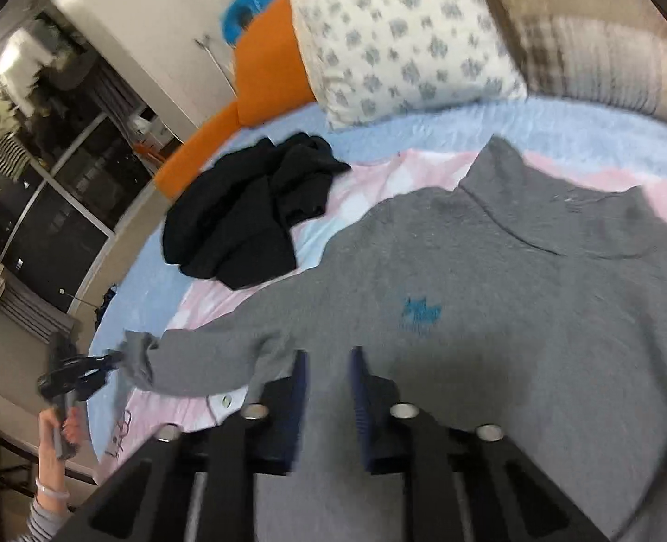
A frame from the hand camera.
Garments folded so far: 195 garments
What depth would a depth sensor at the camera report for the black garment at pixel x=247, y=221 in centimeters? Number only. 38.0
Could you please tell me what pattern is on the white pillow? Small grey paw prints
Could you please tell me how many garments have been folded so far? So far, 195 garments have been folded.
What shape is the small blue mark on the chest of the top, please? Like a small four-legged animal
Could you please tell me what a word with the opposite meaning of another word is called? It is called an antonym.
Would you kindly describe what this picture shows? A robot gripper hovers over a bed where clothes are laid out near some pillows, while a hand holds another gripper at the left.
